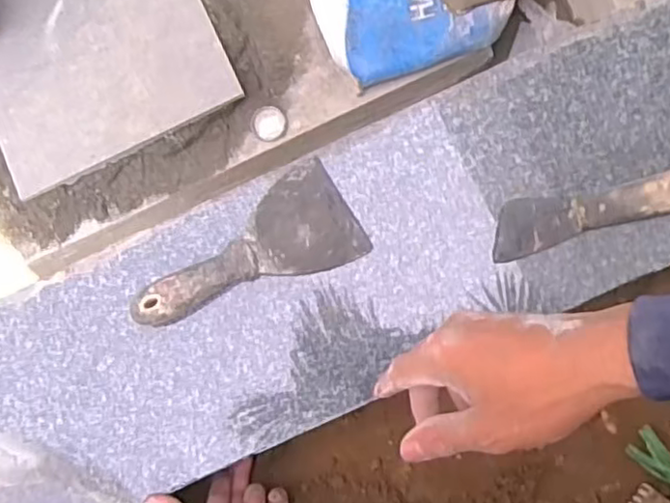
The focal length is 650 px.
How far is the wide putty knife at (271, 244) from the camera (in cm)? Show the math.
Edge pixels: (137, 323), (341, 193)
Real span across the view ≈ 20.2 cm
Span in the image = √((341 - 137)² + (323 - 193)²) = 242 px
Depth = focal length · real span / span in the image = 650 · 20.2 / 242 = 54.3 cm
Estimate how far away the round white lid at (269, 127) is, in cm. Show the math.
Edge pixels: (269, 106), (269, 143)
Real span across the view ≈ 9.5 cm
Span in the image = 143 - 106 = 37 px
Depth = focal length · real span / span in the image = 650 · 9.5 / 37 = 166.9 cm
